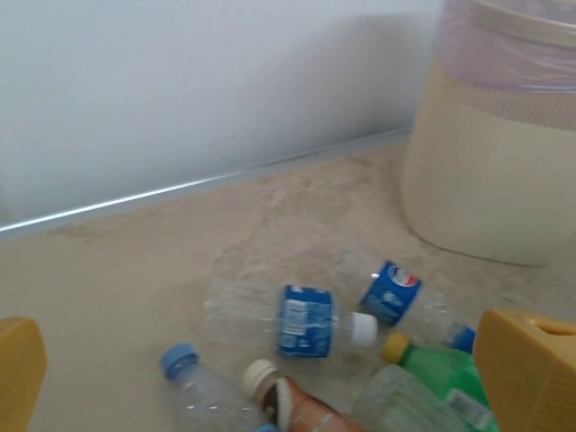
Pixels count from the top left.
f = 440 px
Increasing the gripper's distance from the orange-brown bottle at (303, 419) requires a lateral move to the left.
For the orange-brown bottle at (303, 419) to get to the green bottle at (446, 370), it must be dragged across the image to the right.
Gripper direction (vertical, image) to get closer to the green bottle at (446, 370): down.
